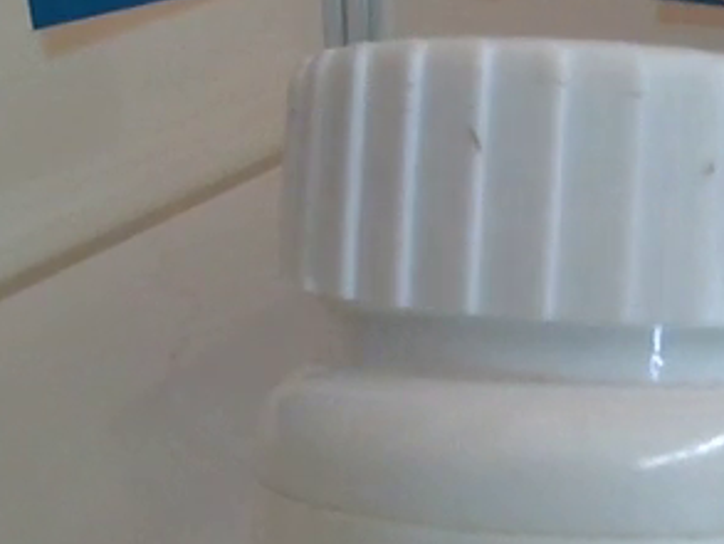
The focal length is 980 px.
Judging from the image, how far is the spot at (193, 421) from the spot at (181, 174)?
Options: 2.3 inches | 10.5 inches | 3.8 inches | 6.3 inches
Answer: 10.5 inches
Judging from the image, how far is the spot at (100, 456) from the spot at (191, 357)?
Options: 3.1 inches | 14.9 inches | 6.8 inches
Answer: 3.1 inches
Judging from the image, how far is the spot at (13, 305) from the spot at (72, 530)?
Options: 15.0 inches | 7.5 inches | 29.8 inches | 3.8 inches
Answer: 7.5 inches
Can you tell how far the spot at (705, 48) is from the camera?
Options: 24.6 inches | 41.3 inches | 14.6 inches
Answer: 24.6 inches
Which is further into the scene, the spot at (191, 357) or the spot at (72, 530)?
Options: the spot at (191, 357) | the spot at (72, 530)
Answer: the spot at (191, 357)
